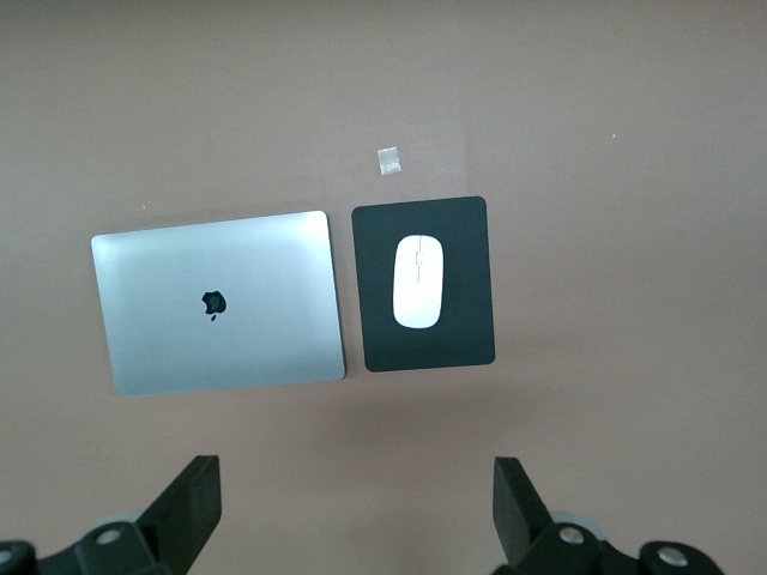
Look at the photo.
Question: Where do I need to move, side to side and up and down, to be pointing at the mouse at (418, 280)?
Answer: 4.8 cm right and 4.2 cm up.

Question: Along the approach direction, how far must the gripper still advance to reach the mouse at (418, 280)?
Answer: ~40.0 cm.

